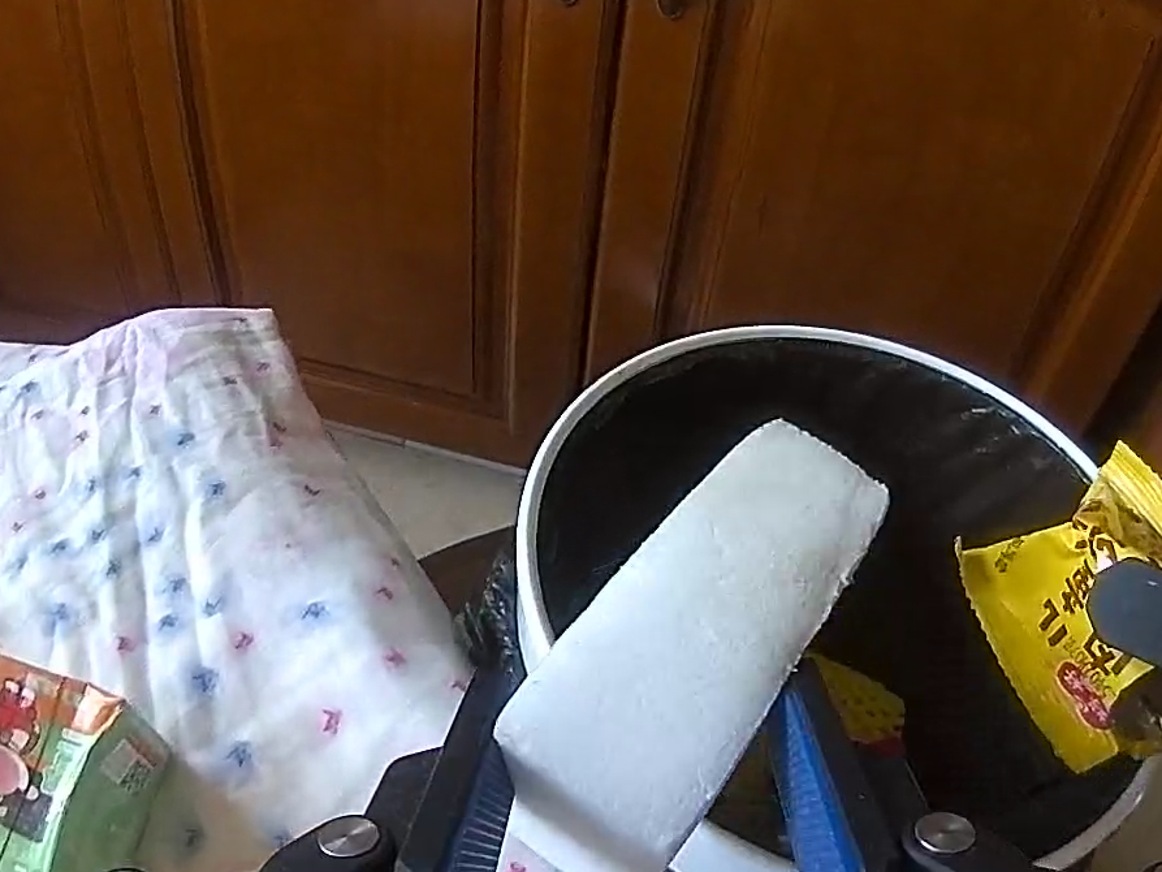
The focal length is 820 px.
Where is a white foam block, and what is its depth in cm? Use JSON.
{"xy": [622, 737], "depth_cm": 10.2}
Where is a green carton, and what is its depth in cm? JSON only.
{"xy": [51, 778], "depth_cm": 14.3}
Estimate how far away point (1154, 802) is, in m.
0.69
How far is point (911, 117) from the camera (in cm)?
50.3
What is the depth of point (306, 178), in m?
0.62
